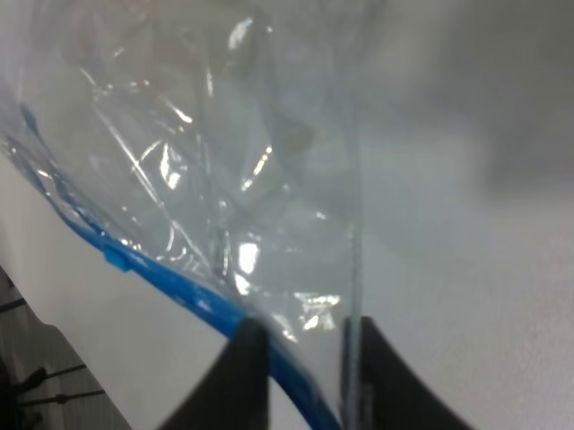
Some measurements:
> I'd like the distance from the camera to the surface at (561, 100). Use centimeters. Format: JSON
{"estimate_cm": 11.5}
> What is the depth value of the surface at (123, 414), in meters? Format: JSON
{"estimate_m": 0.368}
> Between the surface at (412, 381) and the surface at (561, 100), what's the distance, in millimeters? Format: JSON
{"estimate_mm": 69}
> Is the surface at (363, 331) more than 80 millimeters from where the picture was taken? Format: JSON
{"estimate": true}
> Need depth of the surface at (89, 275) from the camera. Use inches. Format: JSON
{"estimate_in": 13.8}
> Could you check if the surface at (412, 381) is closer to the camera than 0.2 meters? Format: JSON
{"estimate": true}
